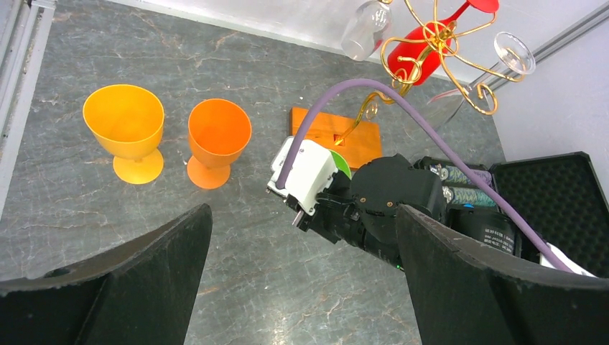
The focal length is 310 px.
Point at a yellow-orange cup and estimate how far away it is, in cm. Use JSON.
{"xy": [123, 114], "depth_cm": 41.7}
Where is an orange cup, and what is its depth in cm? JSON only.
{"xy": [218, 120], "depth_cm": 45.5}
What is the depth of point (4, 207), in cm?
42.7
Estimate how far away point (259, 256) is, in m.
0.538
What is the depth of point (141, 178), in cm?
50.5
